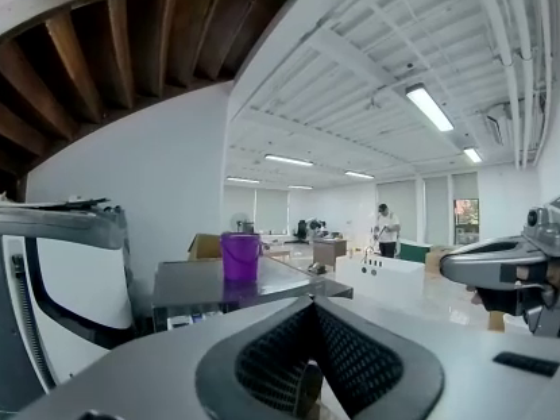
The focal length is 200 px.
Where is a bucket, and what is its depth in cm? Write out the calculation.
Position in the image: (242, 249)
Edges: (223, 257), (259, 257)
Size in the image = 259 - 223 = 36 px
Physical size ≈ 14.2 cm
Depth = focal length * physical size / size in the image = 200 * 14.2 / 36 = 78.9 cm
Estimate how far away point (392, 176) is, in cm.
565.2
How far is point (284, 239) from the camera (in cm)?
615.1
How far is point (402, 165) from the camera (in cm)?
498.1
